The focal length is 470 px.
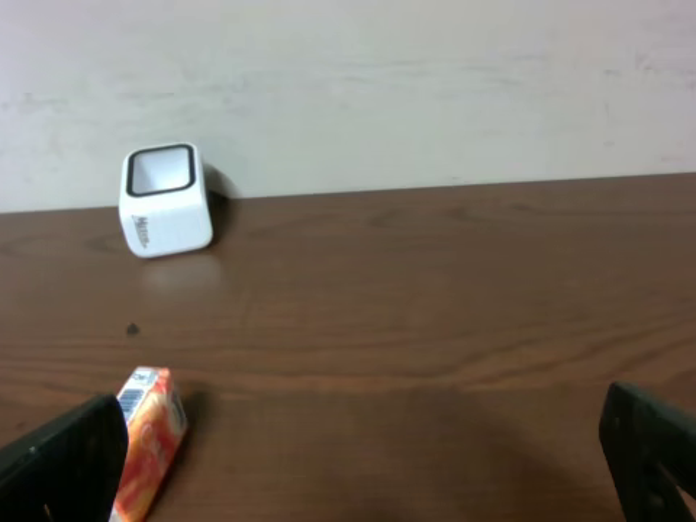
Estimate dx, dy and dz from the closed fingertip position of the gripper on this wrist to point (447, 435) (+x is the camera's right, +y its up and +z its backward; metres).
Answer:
(0.058, -0.069, -0.183)

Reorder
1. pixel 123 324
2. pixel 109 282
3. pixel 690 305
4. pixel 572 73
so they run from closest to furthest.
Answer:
pixel 690 305, pixel 123 324, pixel 109 282, pixel 572 73

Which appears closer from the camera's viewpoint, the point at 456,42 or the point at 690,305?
the point at 690,305

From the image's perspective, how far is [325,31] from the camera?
1.640 ft

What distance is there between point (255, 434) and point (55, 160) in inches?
19.40

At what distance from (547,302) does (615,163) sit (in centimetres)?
28.9

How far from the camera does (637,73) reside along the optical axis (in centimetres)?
50.5

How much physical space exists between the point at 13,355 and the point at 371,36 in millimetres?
449

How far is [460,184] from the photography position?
0.585 metres

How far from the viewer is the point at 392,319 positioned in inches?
14.81

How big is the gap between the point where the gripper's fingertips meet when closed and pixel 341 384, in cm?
23.2

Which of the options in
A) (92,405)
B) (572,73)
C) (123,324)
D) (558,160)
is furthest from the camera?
(558,160)

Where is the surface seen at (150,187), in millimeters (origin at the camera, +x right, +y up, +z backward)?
(-206, 77, -493)

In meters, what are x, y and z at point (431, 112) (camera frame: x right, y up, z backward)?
(0.096, 0.171, -0.539)

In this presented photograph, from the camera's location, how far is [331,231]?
51.4 centimetres

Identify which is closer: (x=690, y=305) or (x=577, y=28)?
(x=690, y=305)

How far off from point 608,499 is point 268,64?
1.624 feet

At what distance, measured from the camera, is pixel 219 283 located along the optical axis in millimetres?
445

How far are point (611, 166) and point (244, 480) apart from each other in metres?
0.537

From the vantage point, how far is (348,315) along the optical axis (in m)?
0.385

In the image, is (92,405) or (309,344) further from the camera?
(309,344)

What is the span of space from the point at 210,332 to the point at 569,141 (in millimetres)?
454

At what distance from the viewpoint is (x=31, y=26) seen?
513 millimetres

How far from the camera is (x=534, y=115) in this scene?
535 mm

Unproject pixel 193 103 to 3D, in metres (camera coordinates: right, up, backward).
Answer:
(-0.179, 0.183, -0.548)

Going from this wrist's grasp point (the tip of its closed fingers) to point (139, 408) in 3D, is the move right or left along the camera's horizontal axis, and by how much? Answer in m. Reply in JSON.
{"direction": "left", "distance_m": 0.113}

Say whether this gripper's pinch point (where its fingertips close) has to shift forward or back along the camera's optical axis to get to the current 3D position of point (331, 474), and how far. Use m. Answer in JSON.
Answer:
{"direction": "forward", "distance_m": 0.169}
